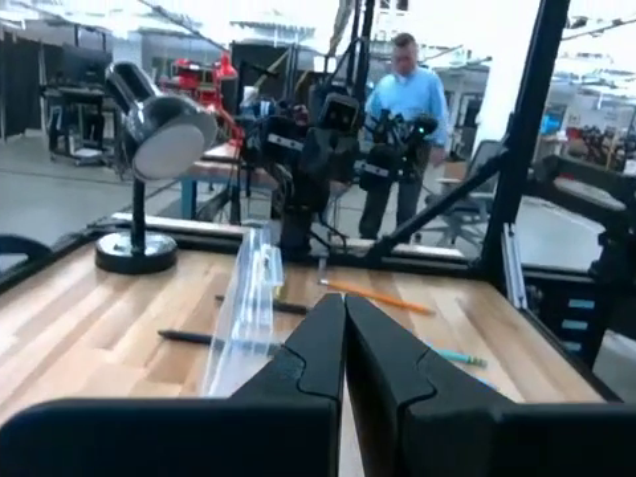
Query: What's the distance to pixel (423, 321) from the camera position in cm?
Result: 60.7 centimeters
Query: What's the distance from my viewpoint to pixel (533, 130) in cm?
Result: 71.1 centimeters
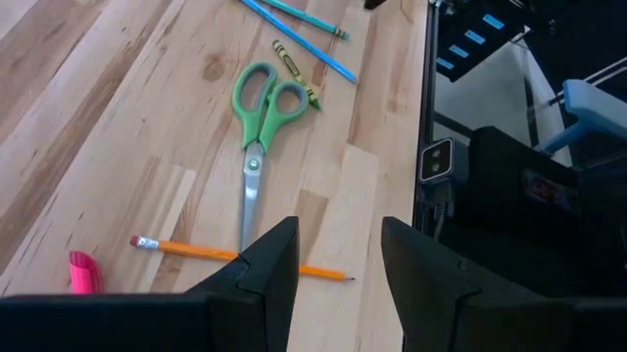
Query: What's the distance to the orange pencil at (203, 251) from the camera position in cm?
Result: 25.3 centimeters
Query: What's the distance from my viewpoint to the green crayon at (296, 72) in cm?
Result: 35.3 centimeters
